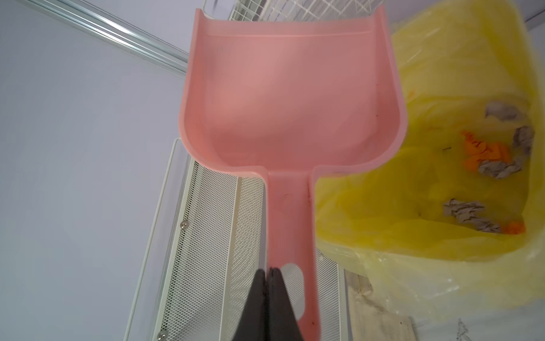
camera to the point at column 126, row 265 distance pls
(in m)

Approximately 0.30 metres.

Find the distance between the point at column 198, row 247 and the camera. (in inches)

13 inches from the camera.

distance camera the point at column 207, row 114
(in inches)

It's roughly 6 inches from the lens.

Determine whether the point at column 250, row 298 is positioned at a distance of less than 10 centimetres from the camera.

yep

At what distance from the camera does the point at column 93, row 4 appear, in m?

0.35 metres or so.

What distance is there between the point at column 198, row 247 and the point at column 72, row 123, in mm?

274 millimetres

